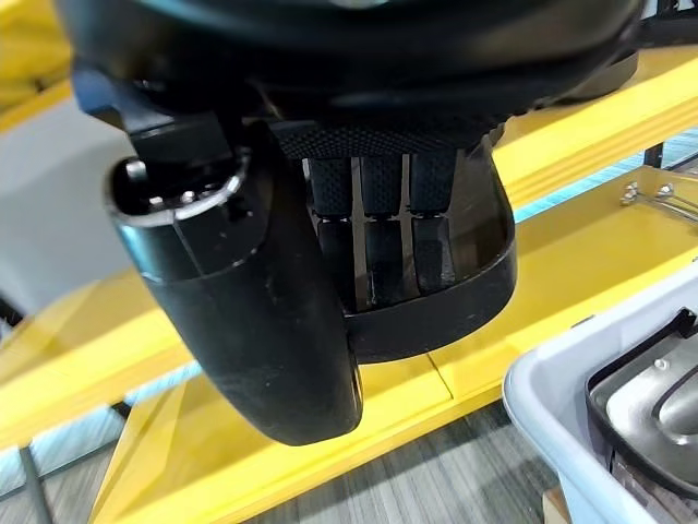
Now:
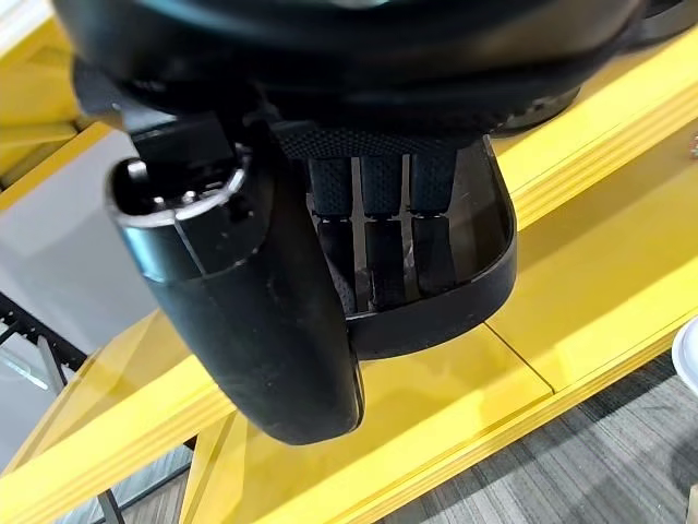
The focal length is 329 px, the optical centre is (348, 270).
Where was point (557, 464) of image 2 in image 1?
[455, 463]
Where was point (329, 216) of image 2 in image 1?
moved
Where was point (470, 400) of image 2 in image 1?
[387, 399]
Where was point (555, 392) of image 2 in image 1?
[453, 398]
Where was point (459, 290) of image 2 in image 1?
on the gripper
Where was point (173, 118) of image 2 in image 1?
on the gripper
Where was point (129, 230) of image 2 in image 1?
on the gripper
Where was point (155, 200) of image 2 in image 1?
on the gripper
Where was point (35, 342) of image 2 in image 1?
out of view
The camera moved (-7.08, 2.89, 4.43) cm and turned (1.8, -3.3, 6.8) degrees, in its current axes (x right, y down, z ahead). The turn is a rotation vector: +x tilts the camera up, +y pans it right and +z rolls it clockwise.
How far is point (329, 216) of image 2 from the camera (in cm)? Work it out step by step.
In image 1: it moved, so can't triangulate
Depth by eye ~ 13.4 cm
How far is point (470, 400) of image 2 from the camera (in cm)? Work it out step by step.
In image 1: (387, 399)
Lens distortion: small
Without the rotation = (387, 399) rotated by (-1.8, 3.3, -6.8) degrees = (423, 406)
Parallax in x = 423 - 470 = -47 px
Pixels from centre = 423 - 348 = 75 px
Depth = (focal length * move right - pixels from centre * move ahead) / parallax = (329 * (-7.08) - 75 * 4.43) / (-47) = (-2329.32 - 332.25) / (-47) = -2661.57 / (-47) = 56.6 cm
